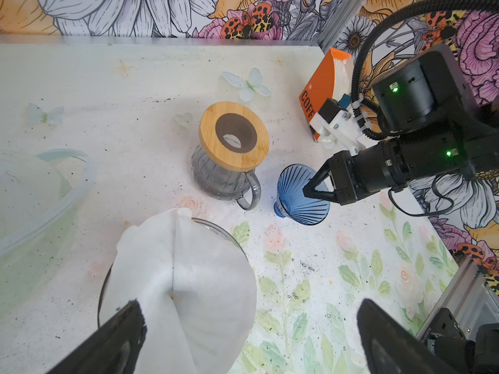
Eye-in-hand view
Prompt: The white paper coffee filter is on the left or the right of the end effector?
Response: I'm going with left.

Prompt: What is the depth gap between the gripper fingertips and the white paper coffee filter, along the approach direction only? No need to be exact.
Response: Around 9 cm forward.

